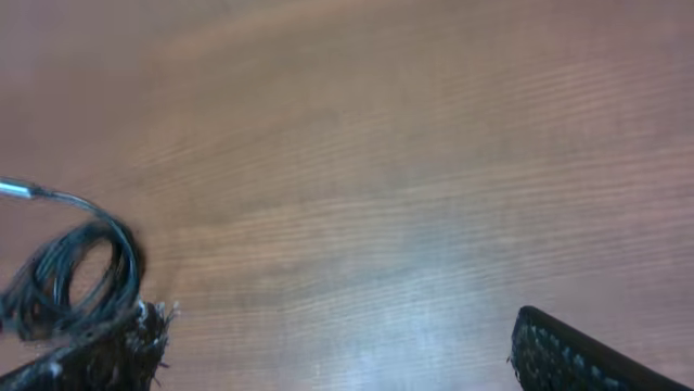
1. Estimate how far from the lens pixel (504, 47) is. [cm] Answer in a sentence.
In this image, the depth of pixel (504, 47) is roughly 37.7 centimeters.
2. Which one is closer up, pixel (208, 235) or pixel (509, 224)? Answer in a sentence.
Comparing how far pixel (208, 235) and pixel (509, 224) are from the camera, the nearer is pixel (509, 224).
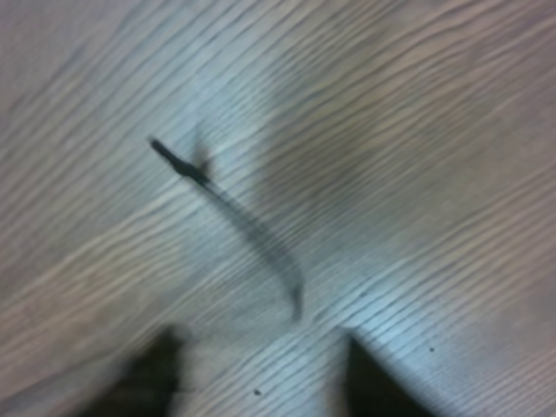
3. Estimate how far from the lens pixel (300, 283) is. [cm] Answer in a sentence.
In this image, the depth of pixel (300, 283) is roughly 32.3 centimeters.
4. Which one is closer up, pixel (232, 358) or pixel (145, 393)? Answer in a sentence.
Comparing how far pixel (232, 358) and pixel (145, 393) are from the camera, the nearer is pixel (145, 393).
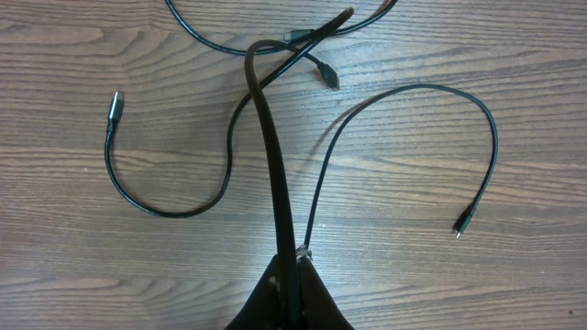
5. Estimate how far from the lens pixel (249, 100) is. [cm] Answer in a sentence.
In this image, the depth of pixel (249, 100) is roughly 31.2 centimeters.
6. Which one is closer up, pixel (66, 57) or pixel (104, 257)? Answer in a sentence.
Comparing how far pixel (66, 57) and pixel (104, 257) are from the camera, the nearer is pixel (66, 57).
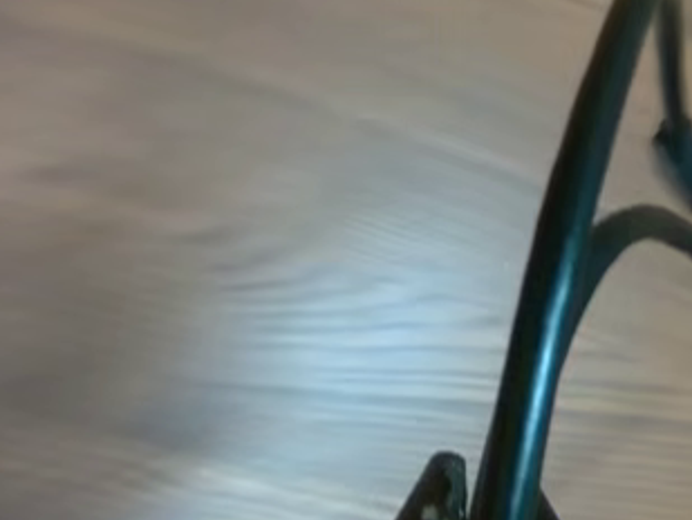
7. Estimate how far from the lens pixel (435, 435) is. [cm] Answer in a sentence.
In this image, the depth of pixel (435, 435) is roughly 42.9 centimeters.
